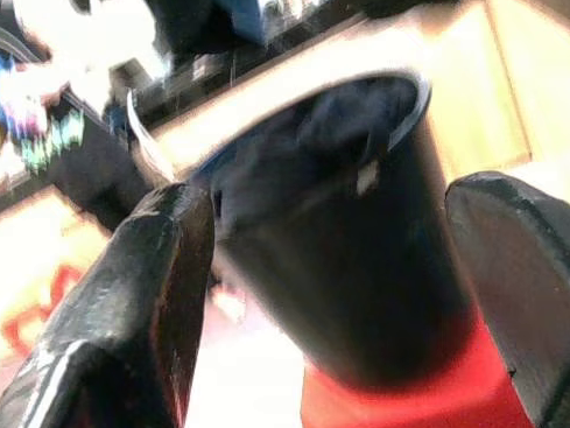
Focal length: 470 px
Find the distance between the spot at (419, 405) and the spot at (567, 138). Report lengths in inches.
Answer:
approximately 30.4 in
Could you estimate how far the spot at (514, 77) is from the camera in inches?
Answer:
approximately 48.0 in
Is the spot at (419, 405) farther from the camera than the spot at (316, 401), or is it the other way around?
Answer:
the spot at (316, 401)
Tell me the distance from the viewpoint to the spot at (350, 414). Report lengths in inches.
Answer:
approximately 21.5 in
What's the depth to the spot at (542, 84) in inches?
Answer:
approximately 41.4 in
If you measured from the camera, would the spot at (497, 194) or the spot at (567, 138) be closer?
Answer:
the spot at (497, 194)
